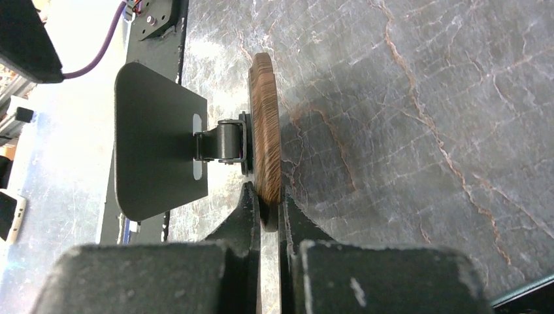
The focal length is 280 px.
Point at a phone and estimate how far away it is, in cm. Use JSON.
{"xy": [12, 202], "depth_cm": 49.5}
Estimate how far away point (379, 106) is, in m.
0.16
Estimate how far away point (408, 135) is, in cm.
14.8
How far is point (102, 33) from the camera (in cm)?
44.6
